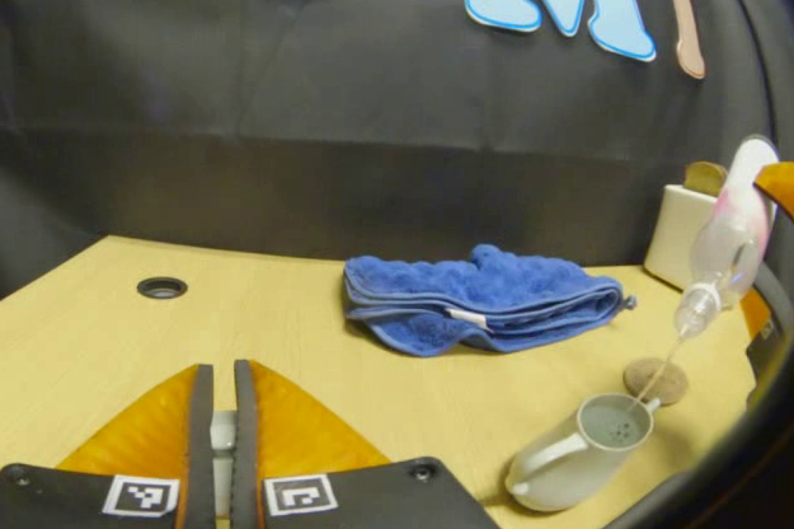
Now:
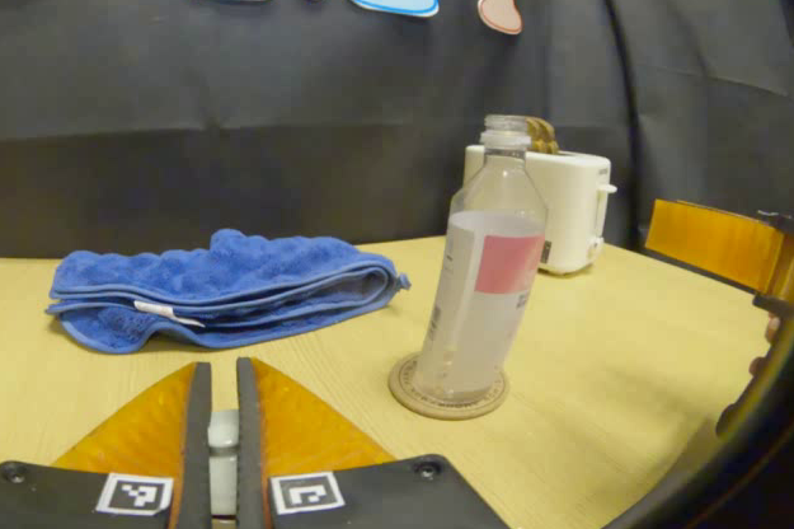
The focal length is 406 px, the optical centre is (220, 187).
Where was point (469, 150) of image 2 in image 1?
[668, 190]
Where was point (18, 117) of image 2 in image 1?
[306, 117]
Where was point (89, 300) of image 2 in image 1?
[404, 307]
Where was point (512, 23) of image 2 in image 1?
[700, 69]
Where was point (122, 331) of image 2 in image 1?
[430, 335]
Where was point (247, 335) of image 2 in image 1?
[520, 341]
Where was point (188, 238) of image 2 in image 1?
[446, 250]
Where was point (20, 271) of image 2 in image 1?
[285, 270]
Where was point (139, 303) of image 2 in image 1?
[452, 310]
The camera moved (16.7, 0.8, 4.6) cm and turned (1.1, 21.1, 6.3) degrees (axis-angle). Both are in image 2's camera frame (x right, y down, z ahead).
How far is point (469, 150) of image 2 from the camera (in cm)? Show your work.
In image 1: (668, 190)
Lens distortion: too large to triangulate
Estimated depth ≈ 53.3 cm
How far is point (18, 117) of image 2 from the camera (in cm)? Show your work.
In image 1: (306, 117)
Lens distortion: too large to triangulate
Estimated depth ≈ 46.5 cm
